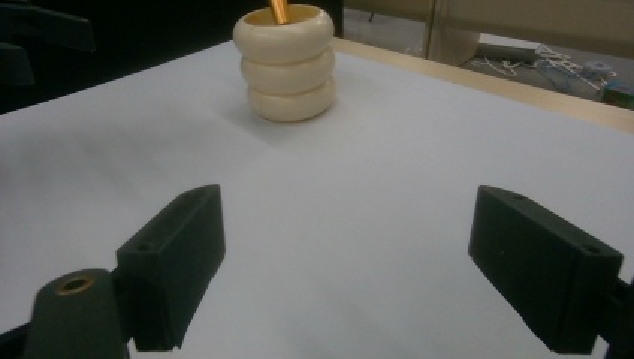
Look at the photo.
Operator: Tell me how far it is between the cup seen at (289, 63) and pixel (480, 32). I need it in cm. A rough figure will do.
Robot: 156 cm
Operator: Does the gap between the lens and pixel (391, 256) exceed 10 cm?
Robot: yes
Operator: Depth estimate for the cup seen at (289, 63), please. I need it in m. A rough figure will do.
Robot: 0.32 m
